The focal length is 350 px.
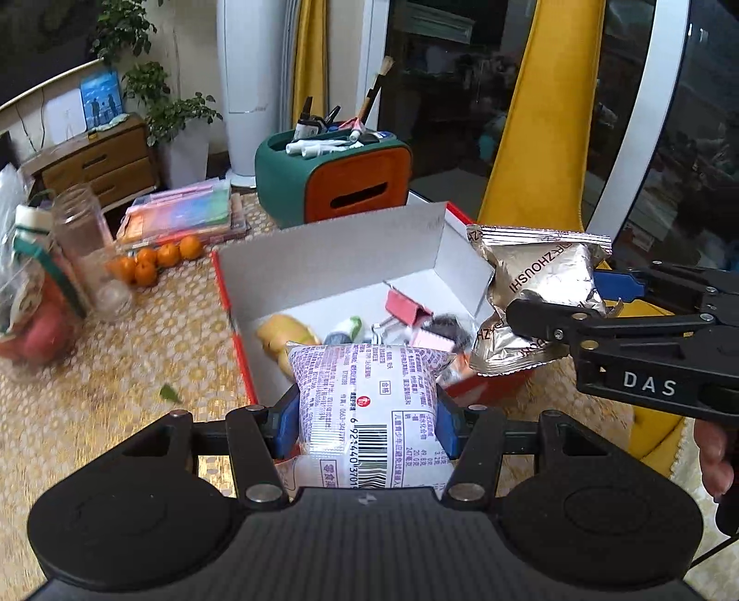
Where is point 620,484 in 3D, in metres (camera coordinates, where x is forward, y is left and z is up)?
(0.050, -0.053, -0.037)

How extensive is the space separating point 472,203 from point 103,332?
1.91m

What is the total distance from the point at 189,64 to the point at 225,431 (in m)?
1.77

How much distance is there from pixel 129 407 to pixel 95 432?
51 mm

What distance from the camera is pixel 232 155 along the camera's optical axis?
4.965 feet

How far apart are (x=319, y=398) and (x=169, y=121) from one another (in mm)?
1557

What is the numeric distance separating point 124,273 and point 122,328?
3.35 inches

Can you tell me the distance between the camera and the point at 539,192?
0.48 metres

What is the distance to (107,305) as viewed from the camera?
35.3cm

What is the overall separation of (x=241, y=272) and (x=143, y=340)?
0.16 m

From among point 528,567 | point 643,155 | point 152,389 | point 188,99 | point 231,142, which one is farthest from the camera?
point 231,142

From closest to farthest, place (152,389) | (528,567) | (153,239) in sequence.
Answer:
(528,567), (152,389), (153,239)

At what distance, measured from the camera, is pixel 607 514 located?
0.04 meters

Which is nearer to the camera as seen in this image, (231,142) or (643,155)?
(643,155)

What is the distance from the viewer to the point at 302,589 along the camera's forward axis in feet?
0.12

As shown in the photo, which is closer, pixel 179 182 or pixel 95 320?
pixel 95 320

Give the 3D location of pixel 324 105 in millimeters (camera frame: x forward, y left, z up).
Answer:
(1371, 187, 916)

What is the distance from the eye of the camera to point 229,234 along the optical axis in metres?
0.49

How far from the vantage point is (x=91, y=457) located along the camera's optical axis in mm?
244

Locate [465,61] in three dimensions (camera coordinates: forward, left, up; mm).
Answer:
(1677, -617, 1520)

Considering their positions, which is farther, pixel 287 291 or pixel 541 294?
pixel 287 291

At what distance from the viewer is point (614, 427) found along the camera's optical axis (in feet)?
1.02

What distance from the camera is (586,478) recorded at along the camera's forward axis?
0.06 meters
